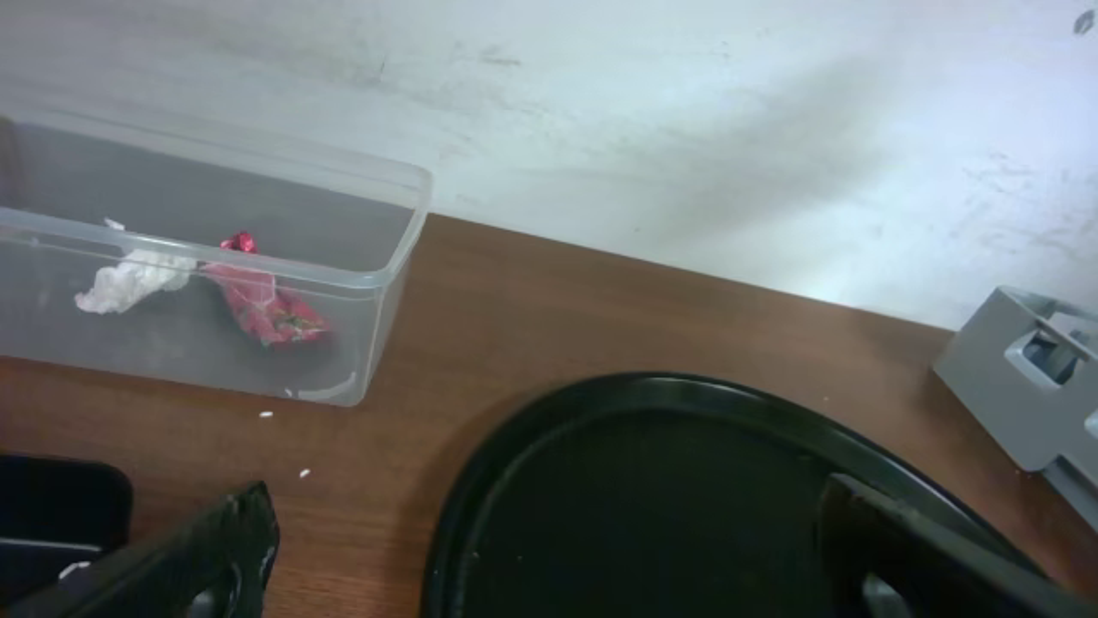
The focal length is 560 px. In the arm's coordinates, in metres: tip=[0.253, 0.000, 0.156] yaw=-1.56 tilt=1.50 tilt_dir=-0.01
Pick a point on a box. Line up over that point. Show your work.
Box: pixel (371, 224)
Spot straight below the gripper: below the picture
Error right in the picture ~ -0.119 m
Error up in the picture ~ 0.352 m
Picture right, in the arm's axes = (cos(yaw), sin(yaw)) = (cos(-1.56), sin(-1.56)) = (0.011, -1.000)
Picture up, in the arm's axes = (-sin(yaw), cos(yaw)) = (1.000, 0.011)
Move = error right * picture right + error up * picture up = -0.119 * (0.011, -1.000) + 0.352 * (1.000, 0.011) = (0.351, 0.123) m
New position = tip + move = (0.253, 0.000) + (0.351, 0.123) = (0.604, 0.123) m
Distance to move = sqrt(0.351**2 + 0.123**2) = 0.372 m
Lined up already (within 0.02 m)? 0.372 >= 0.02, so no
